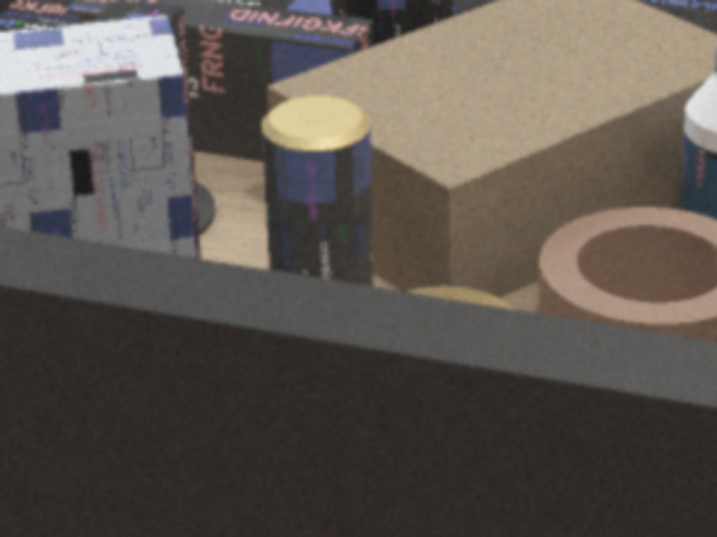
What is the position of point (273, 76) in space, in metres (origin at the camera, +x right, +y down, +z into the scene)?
(-0.050, -0.113, 1.228)

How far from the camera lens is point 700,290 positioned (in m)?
1.099

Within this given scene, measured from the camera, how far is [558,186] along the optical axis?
44.04 inches

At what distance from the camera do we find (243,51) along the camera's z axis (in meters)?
1.226

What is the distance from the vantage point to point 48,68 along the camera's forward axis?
89.1 centimetres

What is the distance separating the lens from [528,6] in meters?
1.251

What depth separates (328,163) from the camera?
3.295 feet

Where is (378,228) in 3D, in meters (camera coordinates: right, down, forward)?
(0.011, -0.022, 1.129)

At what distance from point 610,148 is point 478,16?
0.151 metres

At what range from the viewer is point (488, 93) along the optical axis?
1154 millimetres

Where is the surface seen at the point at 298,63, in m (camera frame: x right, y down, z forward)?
(-0.035, -0.119, 1.218)

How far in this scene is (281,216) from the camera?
1027mm

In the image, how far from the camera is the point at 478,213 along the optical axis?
3.563 ft
